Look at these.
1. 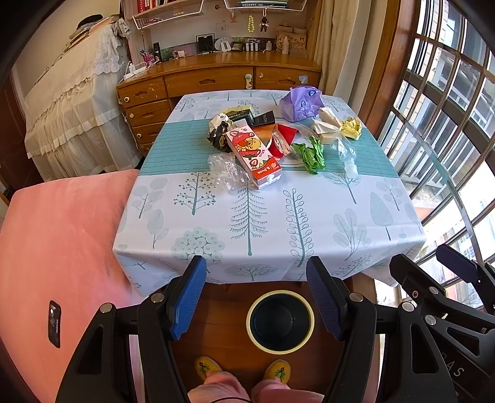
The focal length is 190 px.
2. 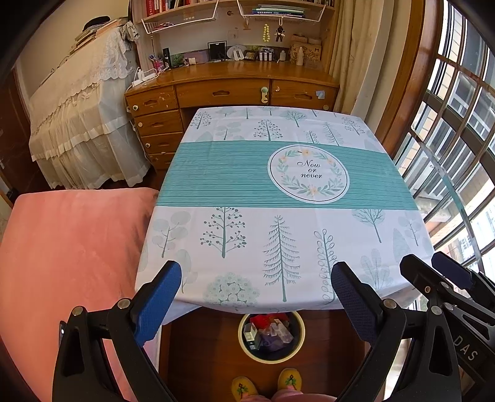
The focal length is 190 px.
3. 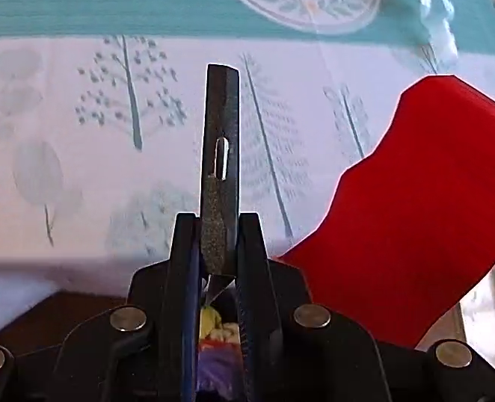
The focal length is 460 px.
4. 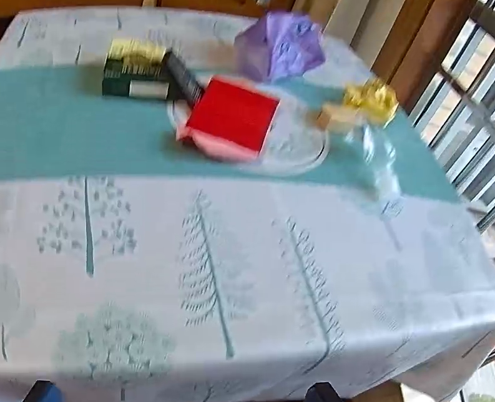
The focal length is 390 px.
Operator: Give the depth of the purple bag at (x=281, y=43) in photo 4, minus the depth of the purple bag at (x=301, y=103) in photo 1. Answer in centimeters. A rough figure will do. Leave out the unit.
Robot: 8
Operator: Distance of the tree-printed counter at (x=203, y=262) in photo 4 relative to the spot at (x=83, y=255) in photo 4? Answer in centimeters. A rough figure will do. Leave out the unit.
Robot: 10
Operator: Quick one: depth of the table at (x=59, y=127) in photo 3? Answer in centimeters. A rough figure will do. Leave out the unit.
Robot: 32
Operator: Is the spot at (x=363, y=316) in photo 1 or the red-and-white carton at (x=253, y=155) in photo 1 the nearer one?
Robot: spot at (x=363, y=316) in photo 1
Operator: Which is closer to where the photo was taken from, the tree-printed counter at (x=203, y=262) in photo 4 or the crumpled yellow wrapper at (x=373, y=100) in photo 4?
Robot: tree-printed counter
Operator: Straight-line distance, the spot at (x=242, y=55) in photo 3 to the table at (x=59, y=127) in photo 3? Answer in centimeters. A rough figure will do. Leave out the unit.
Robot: 17
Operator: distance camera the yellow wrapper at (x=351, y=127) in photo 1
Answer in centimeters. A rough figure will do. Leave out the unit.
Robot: 42
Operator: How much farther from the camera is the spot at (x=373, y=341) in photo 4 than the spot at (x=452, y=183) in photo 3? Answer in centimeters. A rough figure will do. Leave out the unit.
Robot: 12
